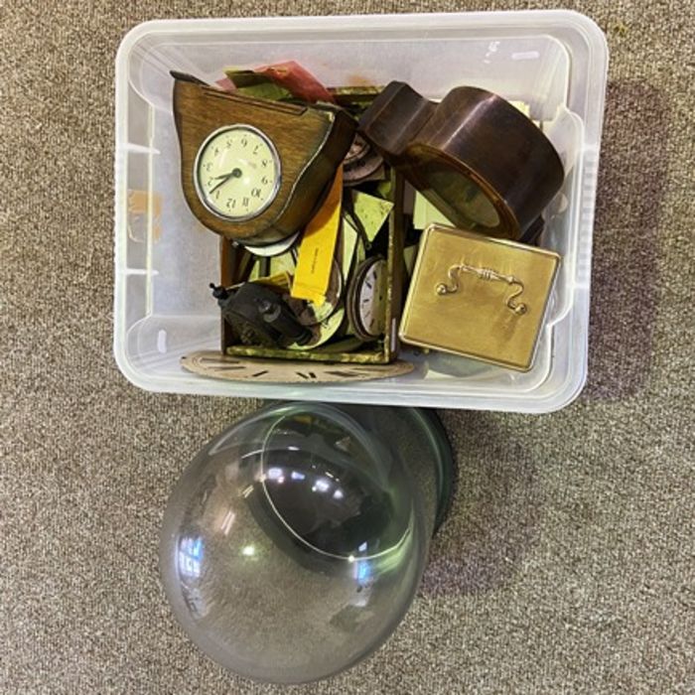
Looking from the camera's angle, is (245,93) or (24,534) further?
(24,534)

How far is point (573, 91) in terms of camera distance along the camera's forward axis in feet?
2.53

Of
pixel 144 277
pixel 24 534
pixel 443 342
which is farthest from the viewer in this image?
pixel 24 534

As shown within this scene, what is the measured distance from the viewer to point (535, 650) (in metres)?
0.94

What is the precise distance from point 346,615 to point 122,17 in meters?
0.75

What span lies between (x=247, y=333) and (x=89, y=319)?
28cm

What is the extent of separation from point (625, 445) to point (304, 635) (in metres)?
0.42

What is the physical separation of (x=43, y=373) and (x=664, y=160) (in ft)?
2.55

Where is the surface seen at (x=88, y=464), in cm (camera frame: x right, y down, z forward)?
(-33, 15, 103)

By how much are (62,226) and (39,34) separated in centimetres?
24

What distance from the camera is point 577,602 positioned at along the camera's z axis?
36.3 inches

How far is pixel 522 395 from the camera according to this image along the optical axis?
751 millimetres

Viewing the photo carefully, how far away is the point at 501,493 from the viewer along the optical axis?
93 cm

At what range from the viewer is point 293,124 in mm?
739

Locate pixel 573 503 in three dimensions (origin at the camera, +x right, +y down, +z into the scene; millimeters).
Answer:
(253, 175, 917)

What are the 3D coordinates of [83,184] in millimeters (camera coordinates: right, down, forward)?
(-328, -203, 1018)

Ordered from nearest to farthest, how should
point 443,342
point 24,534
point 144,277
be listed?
point 443,342, point 144,277, point 24,534

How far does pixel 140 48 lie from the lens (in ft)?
2.68

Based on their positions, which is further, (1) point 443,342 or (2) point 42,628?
(2) point 42,628

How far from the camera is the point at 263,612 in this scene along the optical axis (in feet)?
2.30

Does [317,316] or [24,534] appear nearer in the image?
[317,316]

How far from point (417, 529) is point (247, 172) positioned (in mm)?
375

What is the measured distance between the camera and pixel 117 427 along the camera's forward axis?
3.34ft
